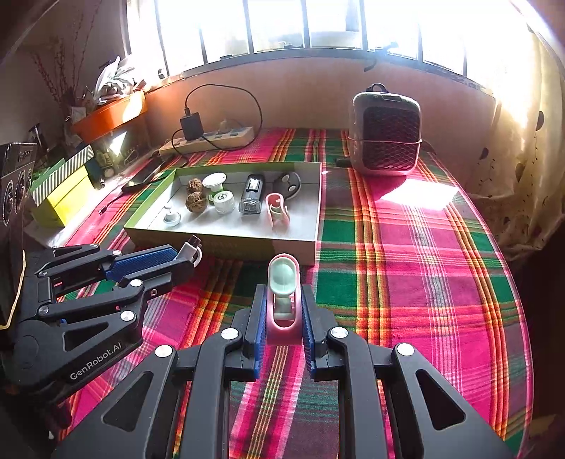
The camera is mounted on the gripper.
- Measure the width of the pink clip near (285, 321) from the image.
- 1.7 cm wide.
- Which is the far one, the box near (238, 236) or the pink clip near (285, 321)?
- It would be the box.
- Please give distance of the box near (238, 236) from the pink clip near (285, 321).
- Around 10.9 cm, point to point.
